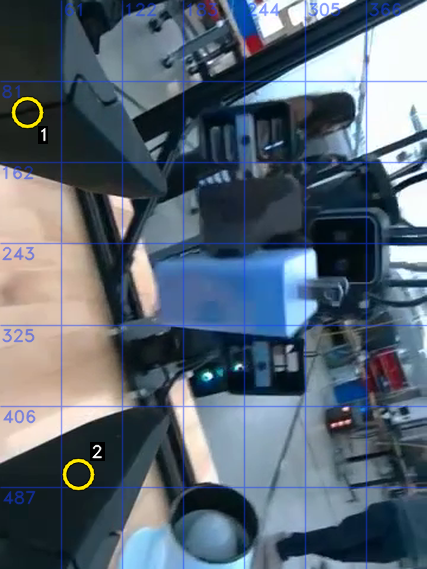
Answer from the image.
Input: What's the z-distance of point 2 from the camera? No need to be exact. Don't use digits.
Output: Seventy-nine millimetres
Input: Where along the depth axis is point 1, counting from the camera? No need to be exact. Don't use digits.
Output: Sixty-one millimetres
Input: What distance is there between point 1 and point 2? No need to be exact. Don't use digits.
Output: Sixty-nine millimetres
